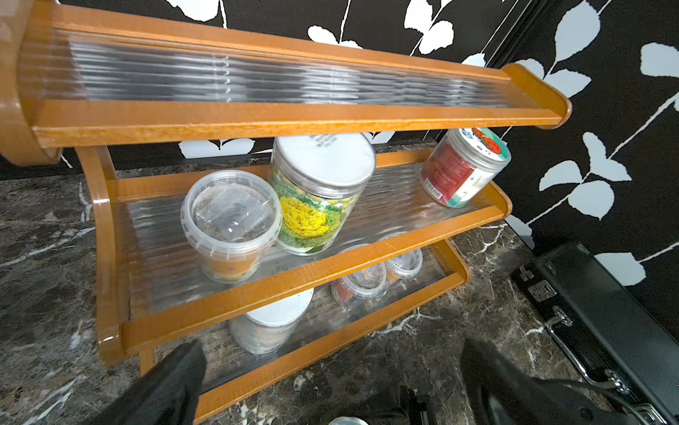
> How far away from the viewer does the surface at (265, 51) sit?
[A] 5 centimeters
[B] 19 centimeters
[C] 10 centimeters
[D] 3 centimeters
[B] 19 centimeters
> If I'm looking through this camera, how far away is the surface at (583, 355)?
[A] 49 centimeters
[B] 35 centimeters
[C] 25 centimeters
[A] 49 centimeters
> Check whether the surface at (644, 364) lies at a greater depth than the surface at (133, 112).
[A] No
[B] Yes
[B] Yes
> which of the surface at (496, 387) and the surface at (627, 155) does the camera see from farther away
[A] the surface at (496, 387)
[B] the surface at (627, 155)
[B] the surface at (627, 155)
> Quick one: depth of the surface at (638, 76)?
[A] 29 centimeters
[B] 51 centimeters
[B] 51 centimeters
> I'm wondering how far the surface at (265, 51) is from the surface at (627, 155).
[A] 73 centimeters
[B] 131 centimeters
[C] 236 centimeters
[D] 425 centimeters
[A] 73 centimeters
